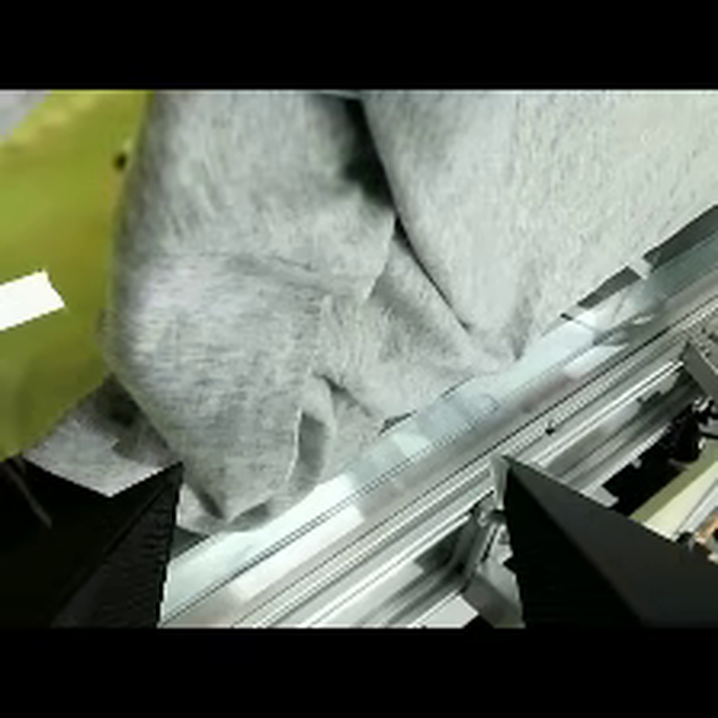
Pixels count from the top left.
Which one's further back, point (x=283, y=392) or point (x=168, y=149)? point (x=283, y=392)
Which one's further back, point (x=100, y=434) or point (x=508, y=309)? point (x=508, y=309)
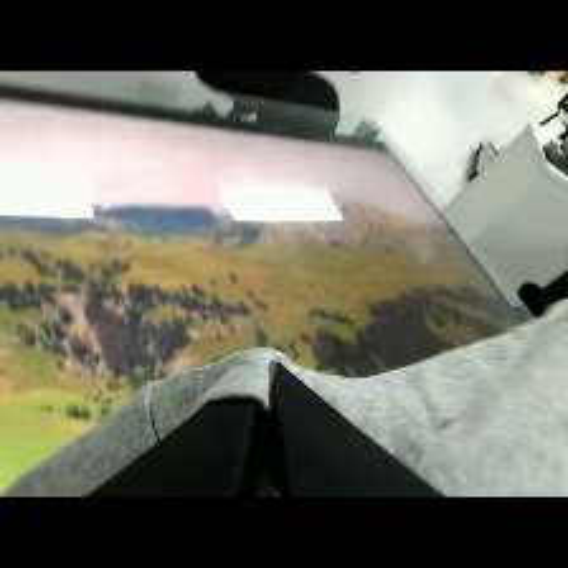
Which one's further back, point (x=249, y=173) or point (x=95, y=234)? point (x=249, y=173)
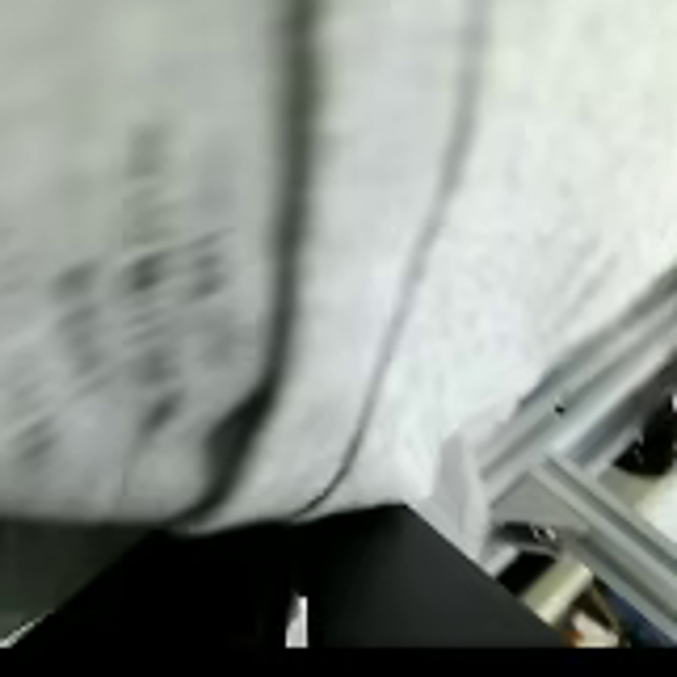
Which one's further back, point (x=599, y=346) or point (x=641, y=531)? point (x=599, y=346)
